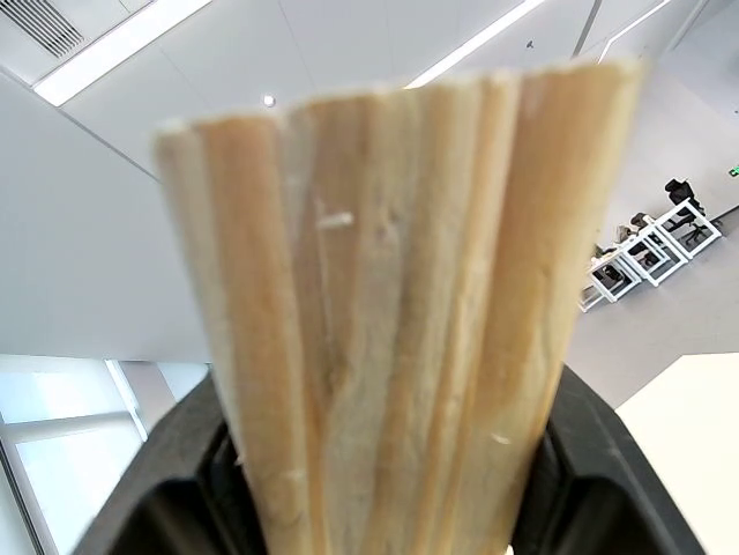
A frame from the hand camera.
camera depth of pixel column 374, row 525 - 65 mm
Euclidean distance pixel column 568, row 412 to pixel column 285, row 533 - 55 mm
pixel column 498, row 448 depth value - 60 mm
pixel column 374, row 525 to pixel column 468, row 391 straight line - 32 mm
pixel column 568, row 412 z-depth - 63 mm
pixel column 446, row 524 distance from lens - 65 mm
